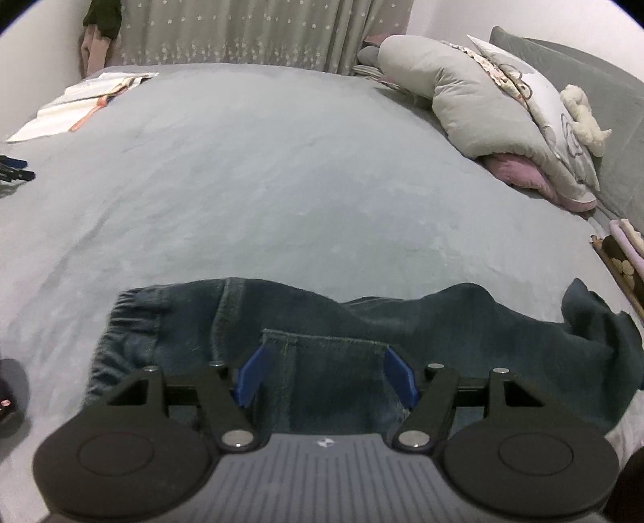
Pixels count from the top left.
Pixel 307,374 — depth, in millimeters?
187 millimeters
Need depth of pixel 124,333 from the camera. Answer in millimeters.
141 millimeters
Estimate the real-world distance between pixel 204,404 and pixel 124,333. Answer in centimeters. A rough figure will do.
11 centimeters
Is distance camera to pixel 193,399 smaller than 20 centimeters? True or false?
true
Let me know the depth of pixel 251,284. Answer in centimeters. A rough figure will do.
20 centimeters
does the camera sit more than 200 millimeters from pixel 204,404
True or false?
false
